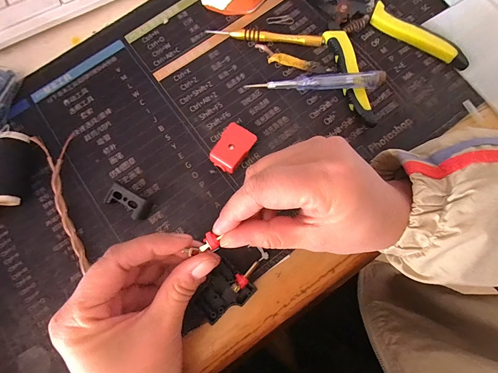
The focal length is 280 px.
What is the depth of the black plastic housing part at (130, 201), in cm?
24.6
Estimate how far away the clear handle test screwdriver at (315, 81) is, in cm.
25.9
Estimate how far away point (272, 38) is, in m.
0.274
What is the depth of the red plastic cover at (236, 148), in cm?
25.4
